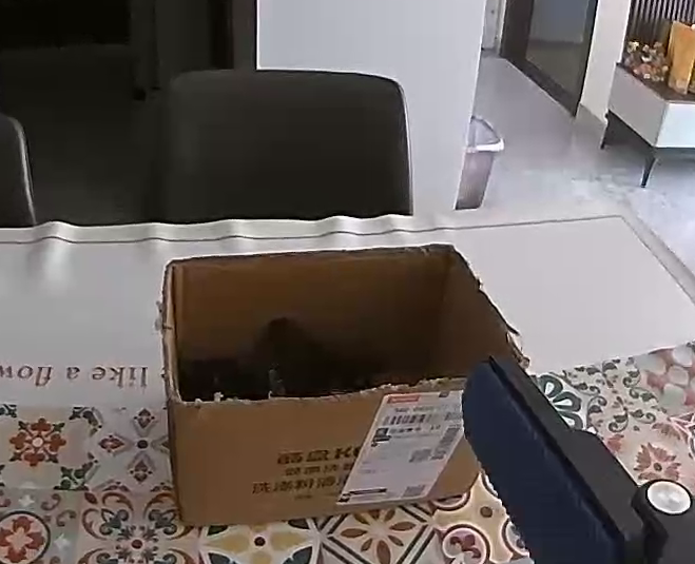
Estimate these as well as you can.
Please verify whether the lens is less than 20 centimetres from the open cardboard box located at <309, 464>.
No.
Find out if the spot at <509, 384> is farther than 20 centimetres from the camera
No.
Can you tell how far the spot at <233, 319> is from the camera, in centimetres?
The spot at <233, 319> sits about 52.9 centimetres away.
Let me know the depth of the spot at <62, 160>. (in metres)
Its depth is about 2.279 metres.
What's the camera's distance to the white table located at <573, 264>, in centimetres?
The camera is 80.3 centimetres from the white table located at <573, 264>.
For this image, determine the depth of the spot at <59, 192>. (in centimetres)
The camera is 210.1 centimetres from the spot at <59, 192>.
